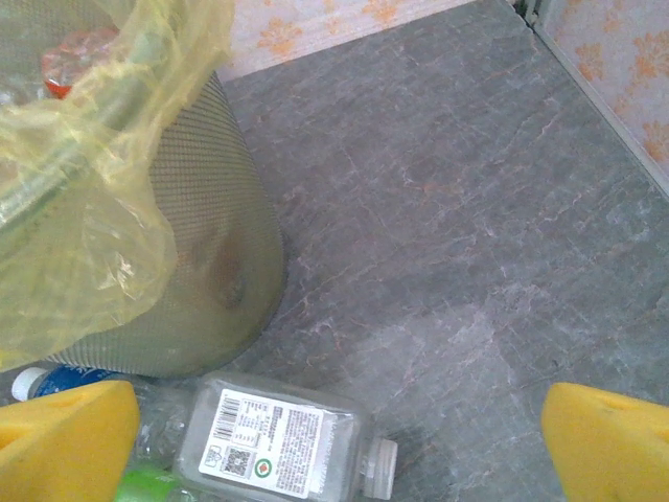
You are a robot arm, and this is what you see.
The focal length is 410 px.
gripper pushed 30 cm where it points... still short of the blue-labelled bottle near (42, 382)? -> nope
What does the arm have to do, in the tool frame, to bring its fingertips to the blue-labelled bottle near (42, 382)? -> left 25.3 cm, down 18.1 cm and forward 19.1 cm
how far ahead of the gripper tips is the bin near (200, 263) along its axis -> ~15.2 cm
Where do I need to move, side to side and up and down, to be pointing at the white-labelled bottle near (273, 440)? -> left 4.9 cm and down 18.8 cm
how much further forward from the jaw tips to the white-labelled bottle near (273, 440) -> ~14.0 cm
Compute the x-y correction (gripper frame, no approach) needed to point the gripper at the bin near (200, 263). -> left 8.5 cm and down 4.5 cm
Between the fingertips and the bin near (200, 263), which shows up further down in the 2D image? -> the fingertips
